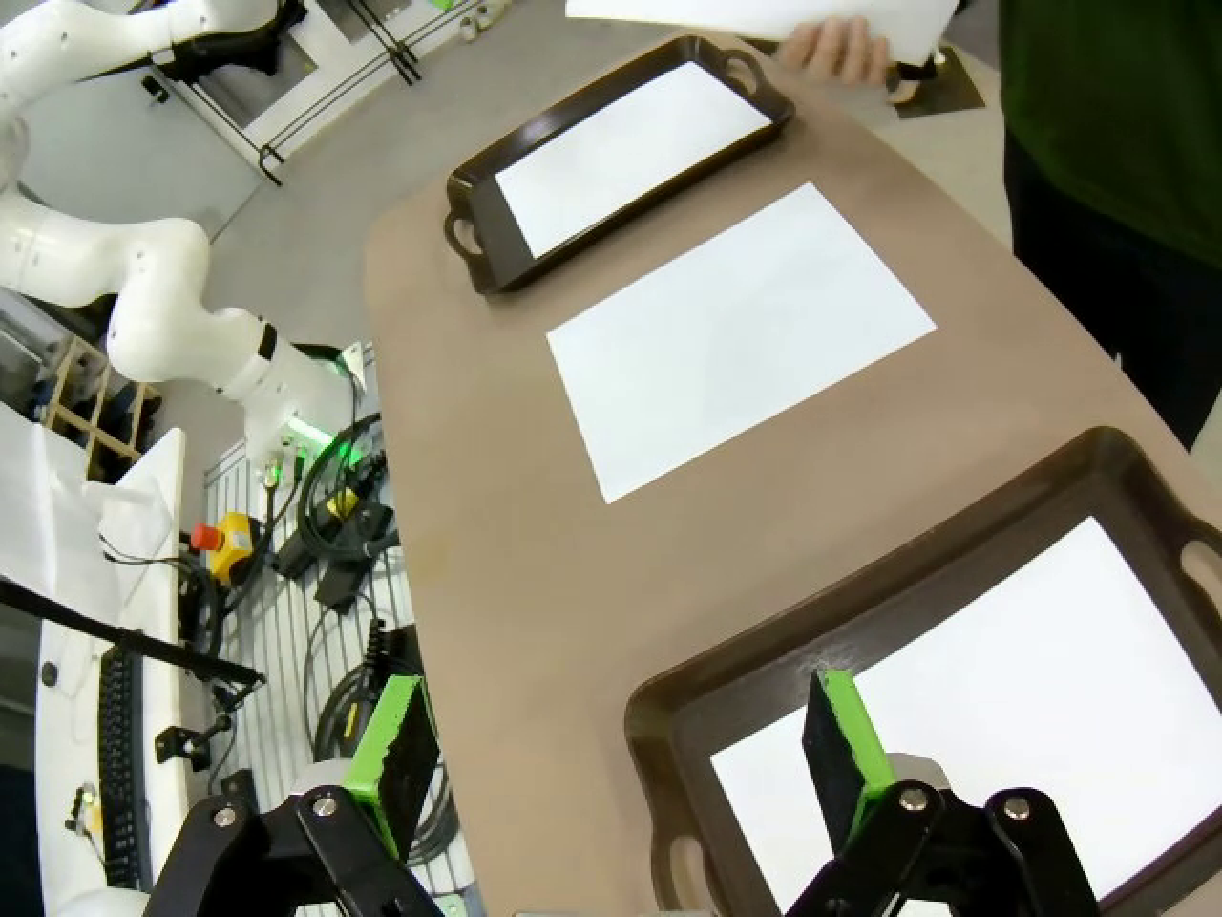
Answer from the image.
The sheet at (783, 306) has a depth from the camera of 55.7 cm.
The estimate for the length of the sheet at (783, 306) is 29.4 cm.
